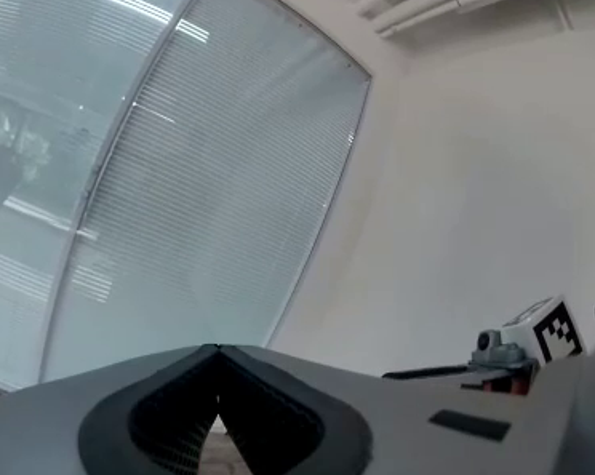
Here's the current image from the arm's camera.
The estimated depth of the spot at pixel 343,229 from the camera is 1.46 metres.
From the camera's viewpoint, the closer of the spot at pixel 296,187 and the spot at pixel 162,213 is the spot at pixel 162,213.
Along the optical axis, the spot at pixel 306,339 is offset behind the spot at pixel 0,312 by 0.96 metres.
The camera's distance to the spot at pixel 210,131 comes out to 0.95 metres.
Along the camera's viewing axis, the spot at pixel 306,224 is 1.32 metres out.
